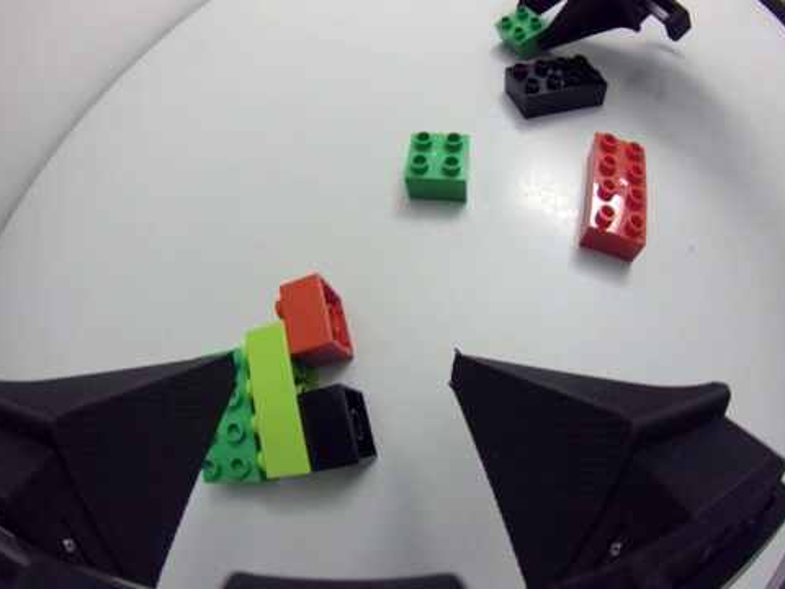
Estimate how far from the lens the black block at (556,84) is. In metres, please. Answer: 0.173
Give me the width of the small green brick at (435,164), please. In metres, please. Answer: 0.030
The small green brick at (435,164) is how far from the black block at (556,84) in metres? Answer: 0.098
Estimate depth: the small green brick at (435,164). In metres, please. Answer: 0.176
